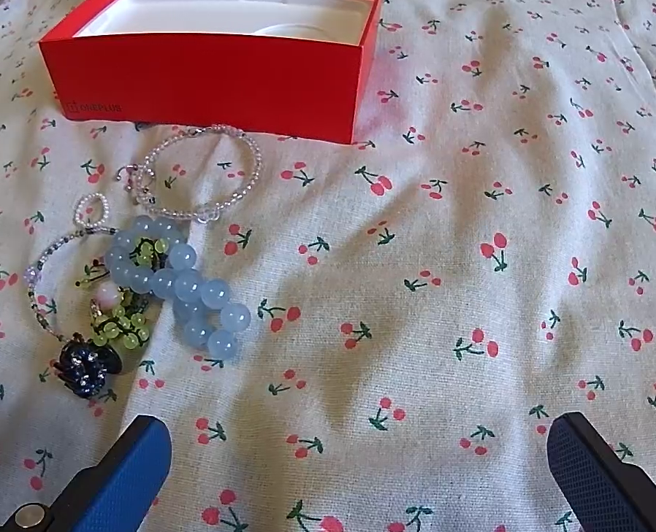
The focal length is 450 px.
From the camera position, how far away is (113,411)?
0.496 ft

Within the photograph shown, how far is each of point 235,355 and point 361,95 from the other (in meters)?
0.14

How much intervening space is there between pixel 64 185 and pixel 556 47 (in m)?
0.32

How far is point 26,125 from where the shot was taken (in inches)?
9.27

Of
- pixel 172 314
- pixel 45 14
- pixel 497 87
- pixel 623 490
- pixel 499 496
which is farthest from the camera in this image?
pixel 45 14

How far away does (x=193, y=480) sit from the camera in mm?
137

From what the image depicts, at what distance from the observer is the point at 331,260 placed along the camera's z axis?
0.609ft

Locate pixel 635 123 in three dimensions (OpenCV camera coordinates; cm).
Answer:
(19.7, -9.6, 23.3)

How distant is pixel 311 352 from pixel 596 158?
0.629 feet

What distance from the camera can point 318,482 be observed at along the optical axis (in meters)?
0.13

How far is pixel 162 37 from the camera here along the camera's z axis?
0.18 metres

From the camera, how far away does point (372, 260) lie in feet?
0.60

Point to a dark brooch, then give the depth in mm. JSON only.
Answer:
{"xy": [86, 363], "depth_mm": 151}

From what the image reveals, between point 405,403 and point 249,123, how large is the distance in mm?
157

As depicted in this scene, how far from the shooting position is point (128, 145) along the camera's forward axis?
22.3 centimetres

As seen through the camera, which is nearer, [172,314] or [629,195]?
[172,314]

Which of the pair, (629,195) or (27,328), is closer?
(27,328)

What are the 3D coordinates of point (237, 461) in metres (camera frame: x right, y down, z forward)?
(-0.032, 0.066, 0.142)
